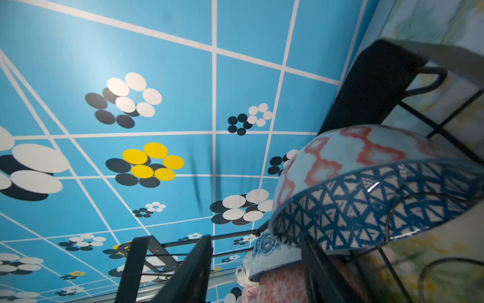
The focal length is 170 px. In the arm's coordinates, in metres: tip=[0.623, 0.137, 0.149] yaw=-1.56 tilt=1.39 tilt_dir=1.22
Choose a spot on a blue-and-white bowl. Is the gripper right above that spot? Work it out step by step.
Blue-and-white bowl: pixel (366, 204)
Going straight down, the gripper lands at: (252, 245)
Error right in the image ≈ -0.032 m (measured in the arm's xy plane; from this camera angle, the point appears right of the landing spot)
Error up in the image ≈ 0.000 m
Image right, in the arm's axes = (cos(yaw), sin(yaw)) = (cos(-1.56), sin(-1.56)) = (0.011, -1.000)
Image up, in the arm's axes = (-sin(yaw), cos(yaw)) = (1.000, 0.011)
Move = error right · image right + error up · image up = -0.032 · (0.011, -1.000) + 0.000 · (1.000, 0.011) = (0.000, 0.032) m
Target = tip + move = (0.623, 0.137) + (0.000, 0.032) = (0.623, 0.169) m
Length of the move = √(0.000² + 0.032²) = 0.032 m
Lined up (within 0.02 m)? 0.032 ≥ 0.02, so no
